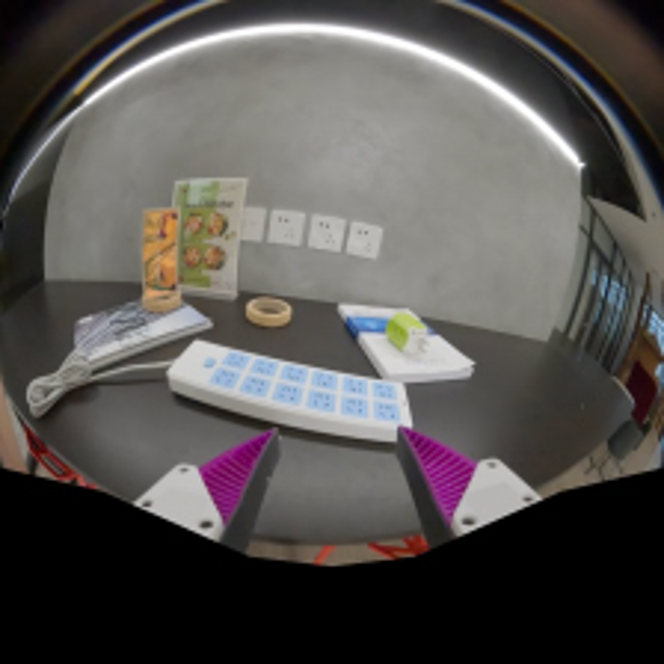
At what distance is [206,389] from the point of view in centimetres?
28.8

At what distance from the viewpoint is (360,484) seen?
242 millimetres

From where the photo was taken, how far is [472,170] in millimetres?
570

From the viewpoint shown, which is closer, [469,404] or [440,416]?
[440,416]

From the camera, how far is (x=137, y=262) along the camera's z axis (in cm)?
60.3

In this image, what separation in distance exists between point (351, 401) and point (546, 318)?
40.89 inches

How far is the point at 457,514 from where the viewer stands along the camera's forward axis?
62mm

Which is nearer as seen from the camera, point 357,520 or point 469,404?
point 357,520

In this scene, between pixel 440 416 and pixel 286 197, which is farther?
pixel 286 197

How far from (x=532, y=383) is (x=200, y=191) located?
95.9 cm

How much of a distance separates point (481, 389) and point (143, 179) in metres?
1.020

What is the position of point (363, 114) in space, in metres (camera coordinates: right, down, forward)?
(0.081, -0.571, 0.493)

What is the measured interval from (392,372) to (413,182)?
1.672ft

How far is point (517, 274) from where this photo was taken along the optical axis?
72.4cm

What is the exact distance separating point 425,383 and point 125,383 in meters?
0.499

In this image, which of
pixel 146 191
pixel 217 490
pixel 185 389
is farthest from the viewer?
pixel 146 191

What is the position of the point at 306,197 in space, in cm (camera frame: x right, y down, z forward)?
(-6.4, -33.7, 58.9)

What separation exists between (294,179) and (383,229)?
26.7cm

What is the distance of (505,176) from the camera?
572mm

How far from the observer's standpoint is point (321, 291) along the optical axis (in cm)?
70.6

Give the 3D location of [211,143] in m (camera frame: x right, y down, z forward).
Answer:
(-0.319, -0.497, 0.490)

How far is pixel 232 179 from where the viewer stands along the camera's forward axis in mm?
502

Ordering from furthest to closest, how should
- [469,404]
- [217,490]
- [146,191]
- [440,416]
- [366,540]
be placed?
[146,191] → [469,404] → [440,416] → [366,540] → [217,490]
